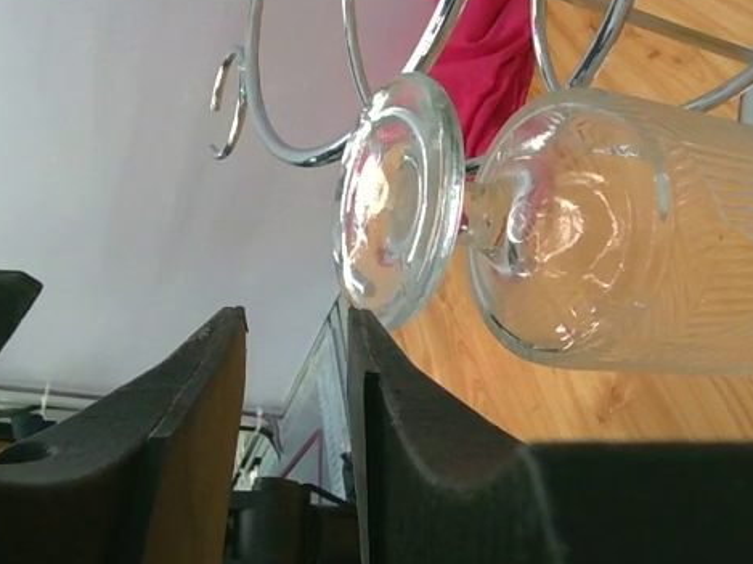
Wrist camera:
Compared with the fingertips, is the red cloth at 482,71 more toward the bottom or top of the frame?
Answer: top
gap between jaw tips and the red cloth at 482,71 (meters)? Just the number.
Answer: 0.445
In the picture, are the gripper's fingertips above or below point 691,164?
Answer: below
